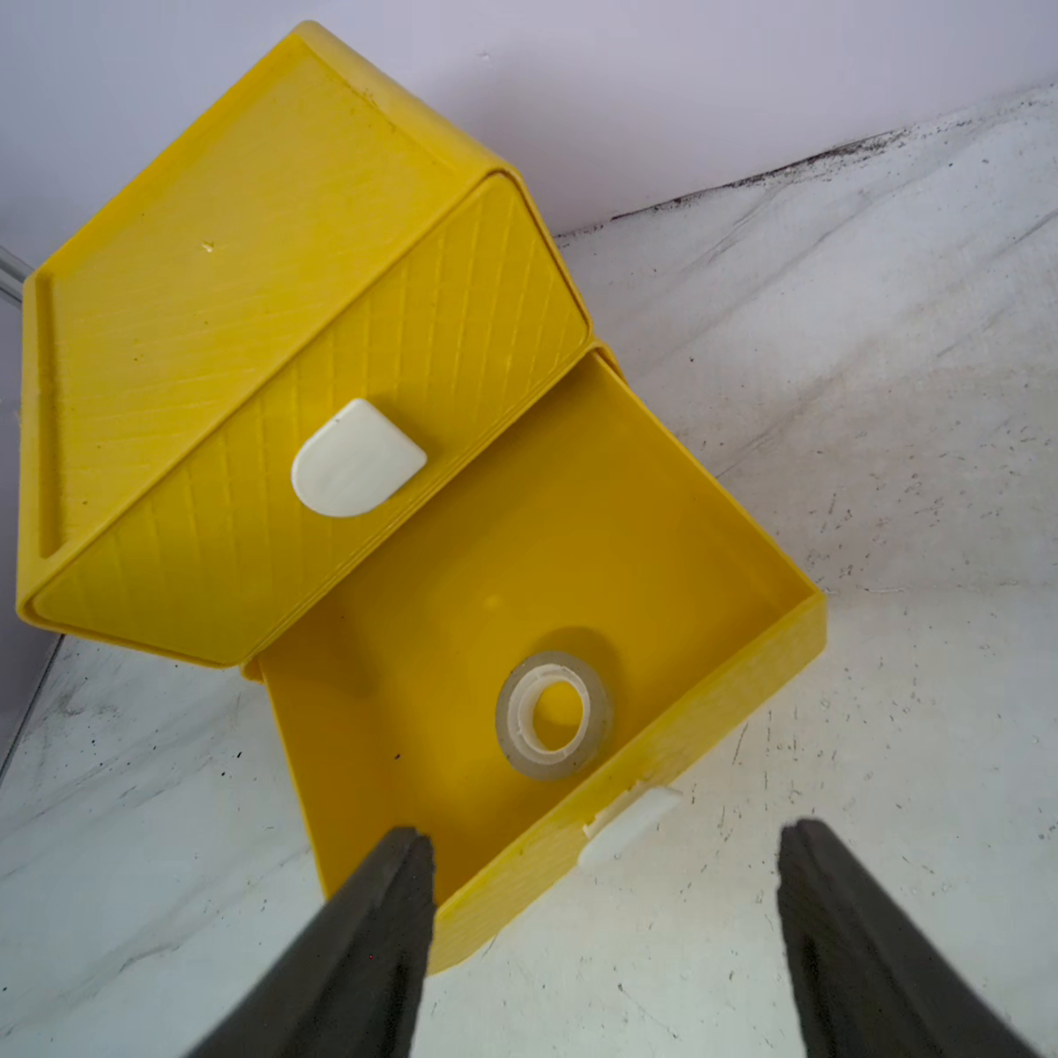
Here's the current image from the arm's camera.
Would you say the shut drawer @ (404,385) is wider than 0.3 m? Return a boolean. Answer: false
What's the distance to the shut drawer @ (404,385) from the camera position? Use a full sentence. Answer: The distance between the lens and the shut drawer @ (404,385) is 19.5 cm.
